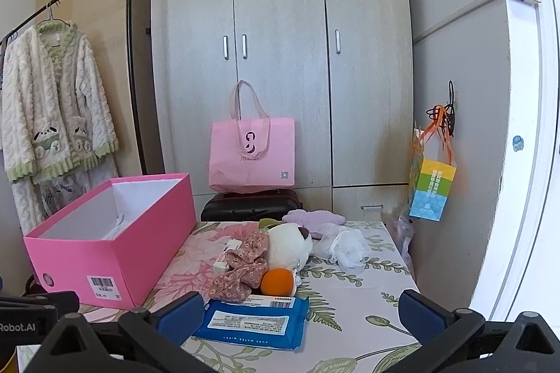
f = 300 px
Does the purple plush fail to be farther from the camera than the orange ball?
no

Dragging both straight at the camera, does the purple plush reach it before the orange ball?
no

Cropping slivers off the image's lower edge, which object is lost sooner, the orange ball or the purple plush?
the orange ball

